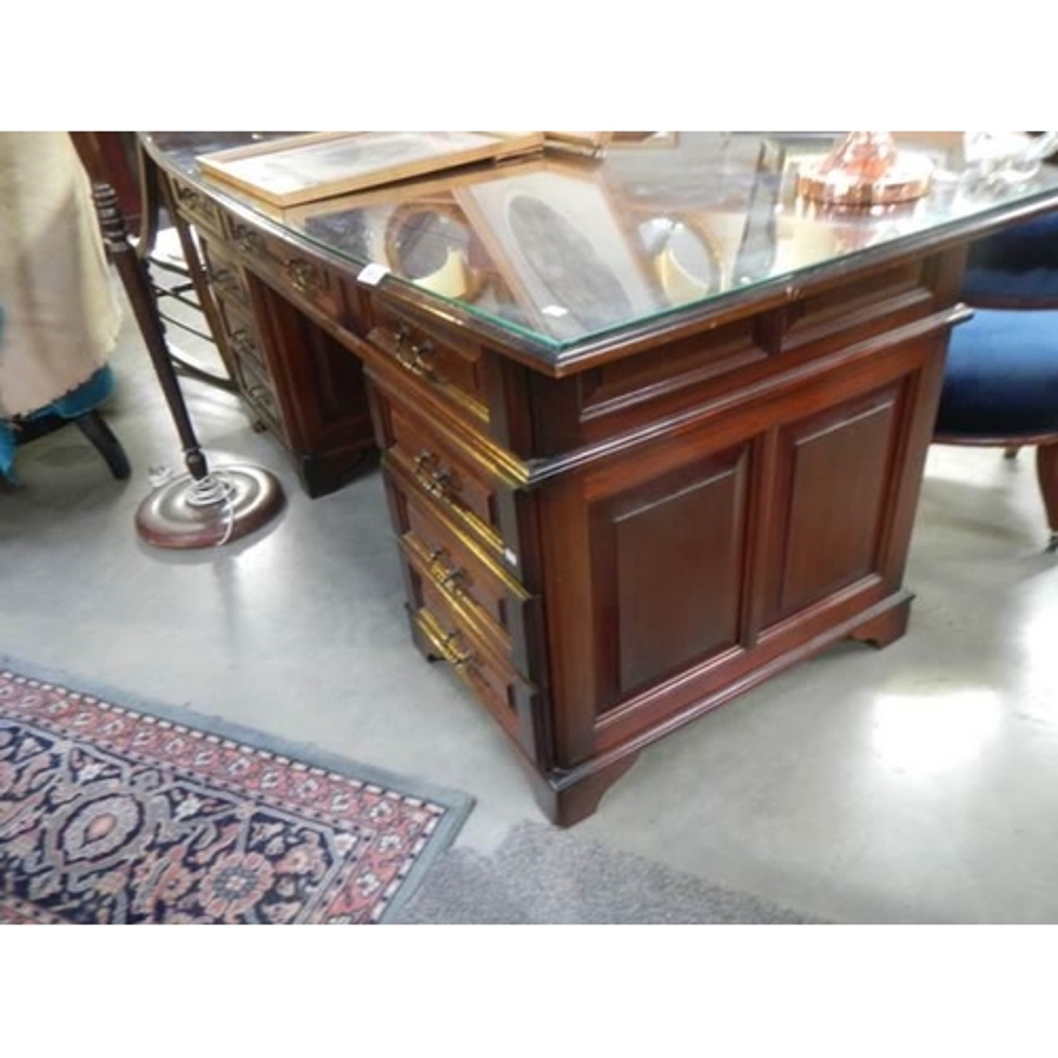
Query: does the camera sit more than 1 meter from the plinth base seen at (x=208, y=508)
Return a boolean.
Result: True
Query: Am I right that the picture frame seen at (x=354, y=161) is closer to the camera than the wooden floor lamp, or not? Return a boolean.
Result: True
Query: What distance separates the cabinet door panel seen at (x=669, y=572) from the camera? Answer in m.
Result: About 1.77 meters.
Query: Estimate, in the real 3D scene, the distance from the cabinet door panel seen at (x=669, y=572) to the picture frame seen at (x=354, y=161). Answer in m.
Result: About 0.77 meters.
